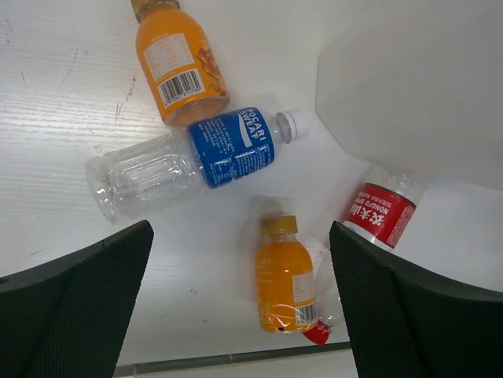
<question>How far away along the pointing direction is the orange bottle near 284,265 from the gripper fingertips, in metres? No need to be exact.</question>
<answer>0.06</answer>
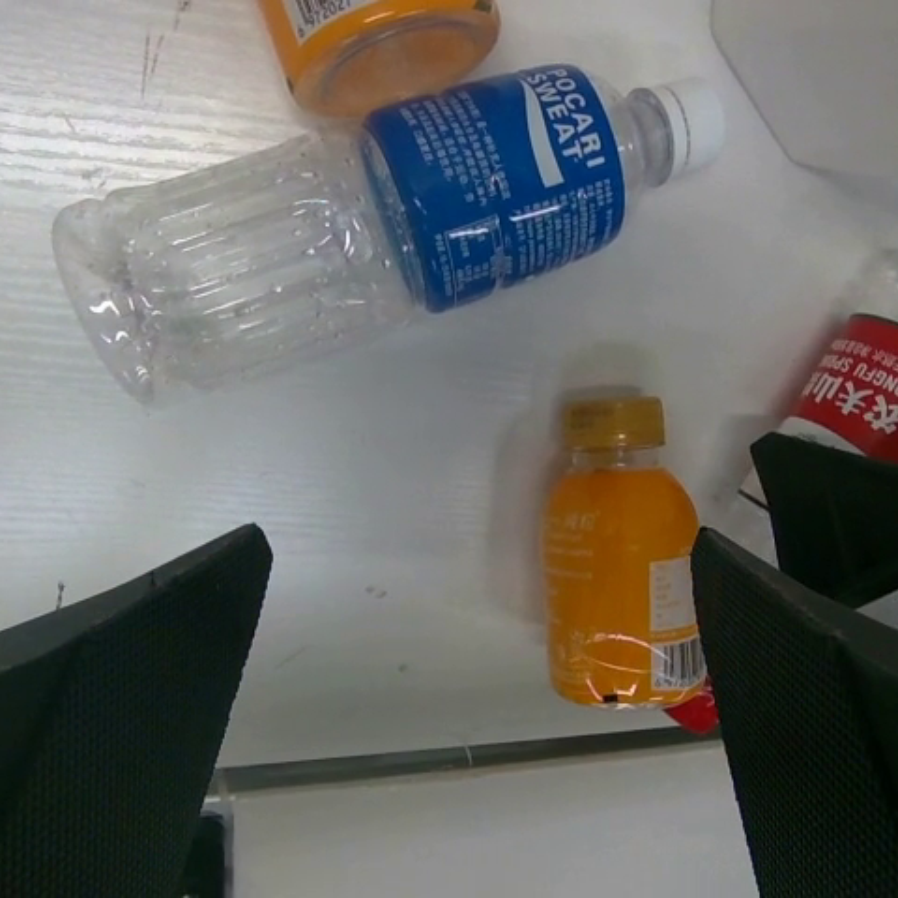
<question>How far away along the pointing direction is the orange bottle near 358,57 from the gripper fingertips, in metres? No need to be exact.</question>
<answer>0.12</answer>
